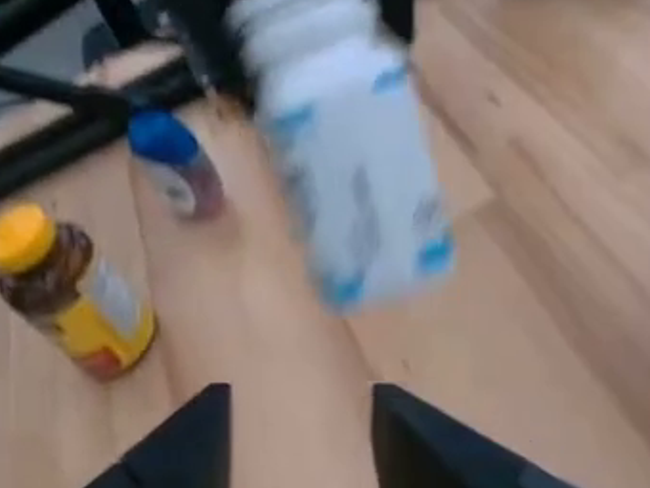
Operator: Trading the positions of the white-capped white bottle at 341,125 and the cap at 18,240, which of them, the white-capped white bottle at 341,125 or the cap at 18,240, moves to the right?
Robot: the cap
Operator: In a pixel editor, which arrow, right or left, would you hold to drag a marker placed on the cap at 18,240 over to the white-capped white bottle at 341,125?
Robot: right
